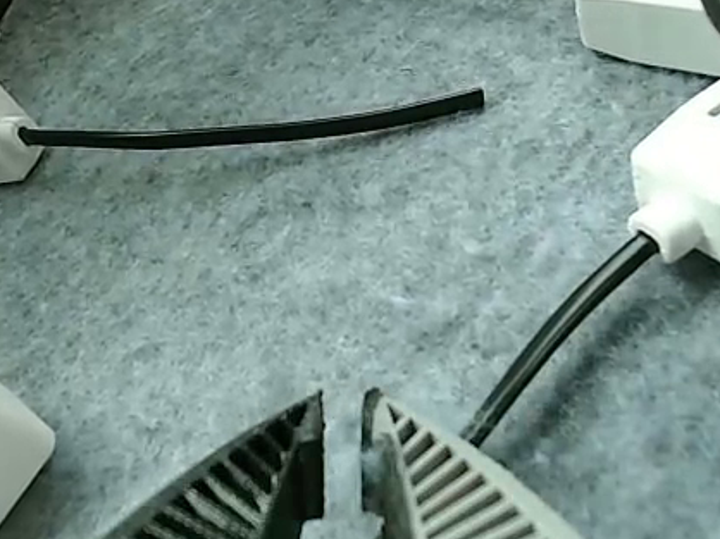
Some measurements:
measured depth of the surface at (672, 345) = 13.6 cm
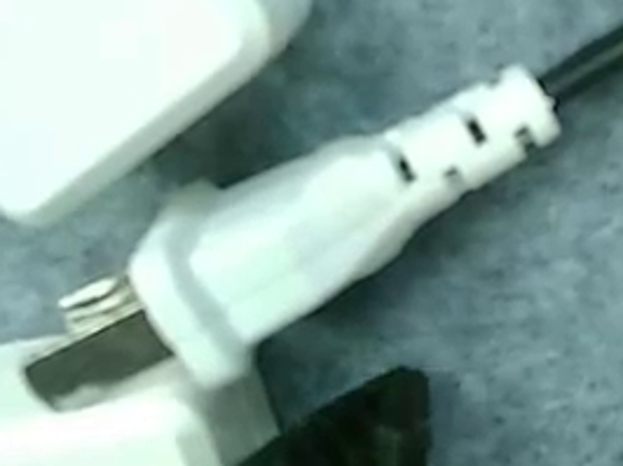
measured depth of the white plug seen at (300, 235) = 9.2 cm
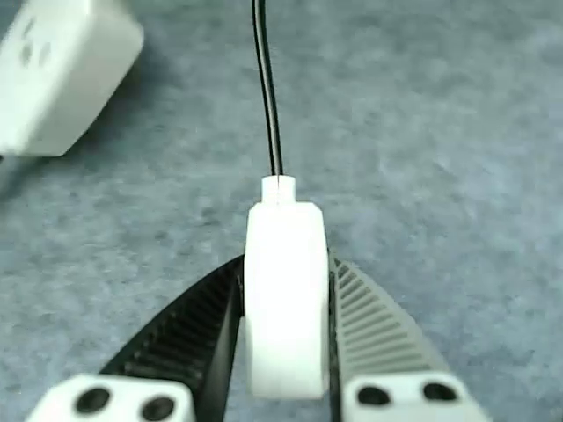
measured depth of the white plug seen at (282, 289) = 11.2 cm
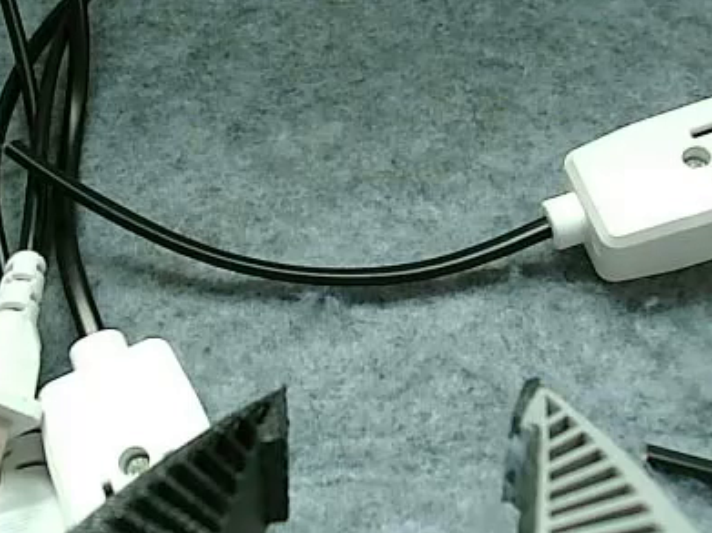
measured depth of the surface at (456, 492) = 15.8 cm
